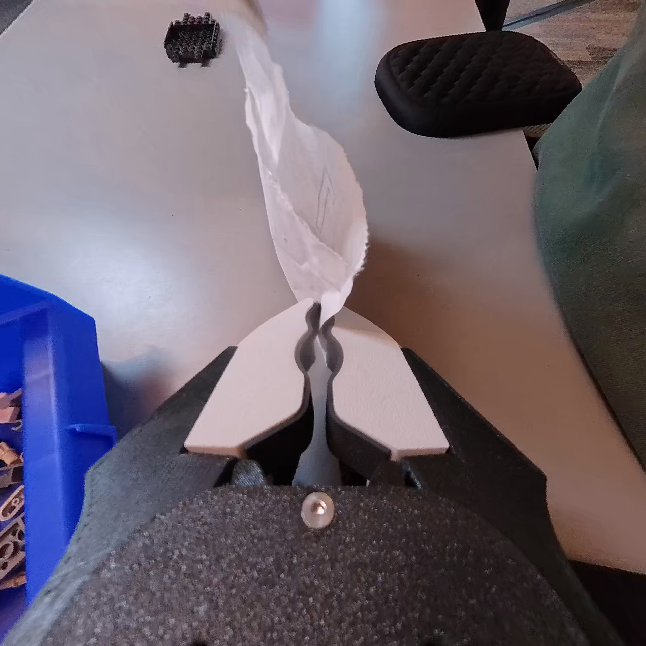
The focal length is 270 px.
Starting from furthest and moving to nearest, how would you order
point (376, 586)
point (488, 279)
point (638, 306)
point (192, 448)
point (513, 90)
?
1. point (513, 90)
2. point (488, 279)
3. point (638, 306)
4. point (192, 448)
5. point (376, 586)

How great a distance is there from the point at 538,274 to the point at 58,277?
333 millimetres

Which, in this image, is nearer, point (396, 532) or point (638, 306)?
point (396, 532)

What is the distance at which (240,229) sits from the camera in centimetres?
20.5

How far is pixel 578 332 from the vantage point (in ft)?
0.53

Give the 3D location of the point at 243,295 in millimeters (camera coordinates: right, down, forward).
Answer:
(-54, -19, 183)

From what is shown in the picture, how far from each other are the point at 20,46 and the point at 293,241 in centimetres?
49.1

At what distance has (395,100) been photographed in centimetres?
24.5

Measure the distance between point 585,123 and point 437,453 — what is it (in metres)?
0.27

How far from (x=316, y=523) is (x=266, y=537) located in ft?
0.04

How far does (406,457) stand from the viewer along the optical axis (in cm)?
6.2

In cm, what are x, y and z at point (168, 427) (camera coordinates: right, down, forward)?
(-3.8, 2.6, 6.7)

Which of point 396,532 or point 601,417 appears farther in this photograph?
point 601,417

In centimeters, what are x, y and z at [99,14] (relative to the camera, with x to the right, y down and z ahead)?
(-27.8, -38.3, 33.6)

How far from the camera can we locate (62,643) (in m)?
0.04

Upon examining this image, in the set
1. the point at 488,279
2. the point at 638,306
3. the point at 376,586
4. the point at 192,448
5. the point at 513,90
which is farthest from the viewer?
the point at 513,90

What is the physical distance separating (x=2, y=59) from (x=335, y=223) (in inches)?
19.32

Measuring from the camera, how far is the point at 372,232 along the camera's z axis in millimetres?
203

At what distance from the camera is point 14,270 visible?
0.19 metres

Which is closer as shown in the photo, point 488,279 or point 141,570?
point 141,570

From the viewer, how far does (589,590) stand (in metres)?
0.11

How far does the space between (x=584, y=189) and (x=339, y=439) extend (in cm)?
21.6

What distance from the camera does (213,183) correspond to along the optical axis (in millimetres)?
224
